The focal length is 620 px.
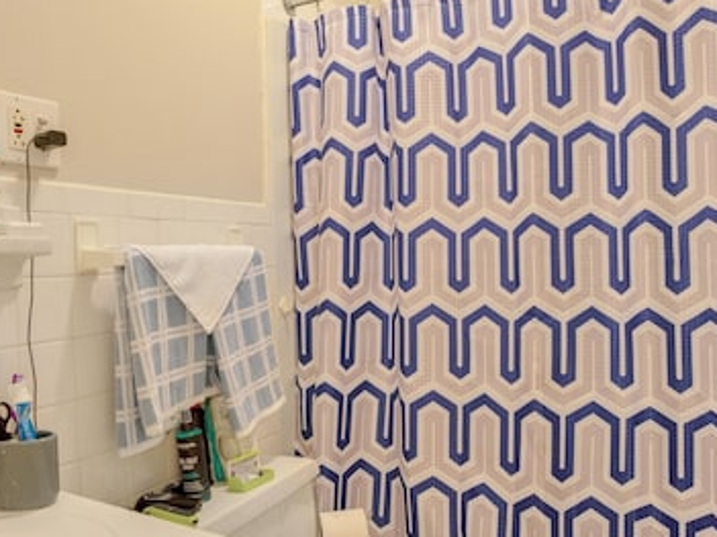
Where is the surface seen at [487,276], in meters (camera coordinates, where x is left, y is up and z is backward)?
(-0.29, -0.02, -1.50)

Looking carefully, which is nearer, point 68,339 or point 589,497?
point 68,339

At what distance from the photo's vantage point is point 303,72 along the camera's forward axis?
163cm

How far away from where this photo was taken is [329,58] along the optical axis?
5.29 ft

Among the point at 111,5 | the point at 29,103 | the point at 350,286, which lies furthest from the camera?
the point at 350,286

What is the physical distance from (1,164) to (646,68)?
127 cm

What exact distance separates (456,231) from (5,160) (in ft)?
3.26

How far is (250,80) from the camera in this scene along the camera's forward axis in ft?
4.89

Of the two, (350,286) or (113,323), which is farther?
(350,286)

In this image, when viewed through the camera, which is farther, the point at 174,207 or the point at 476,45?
the point at 476,45

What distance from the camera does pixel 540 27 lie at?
144cm

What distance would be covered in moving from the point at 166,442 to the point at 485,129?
0.99m

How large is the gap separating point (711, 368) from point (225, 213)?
1067mm

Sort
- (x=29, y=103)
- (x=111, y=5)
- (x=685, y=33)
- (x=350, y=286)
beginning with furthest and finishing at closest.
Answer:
(x=350, y=286) > (x=685, y=33) > (x=111, y=5) > (x=29, y=103)

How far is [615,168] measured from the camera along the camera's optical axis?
1.41 meters

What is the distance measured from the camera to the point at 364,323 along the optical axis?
5.27 ft

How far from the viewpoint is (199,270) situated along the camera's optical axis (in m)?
1.11

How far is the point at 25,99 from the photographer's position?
910mm

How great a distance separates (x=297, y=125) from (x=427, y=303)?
0.58m

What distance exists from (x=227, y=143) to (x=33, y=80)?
1.69ft

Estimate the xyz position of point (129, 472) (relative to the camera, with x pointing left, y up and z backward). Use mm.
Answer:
(416, -369, -1102)

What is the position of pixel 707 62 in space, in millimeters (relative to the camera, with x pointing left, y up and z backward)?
(-704, 422, -1335)

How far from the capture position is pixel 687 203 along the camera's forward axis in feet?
4.47
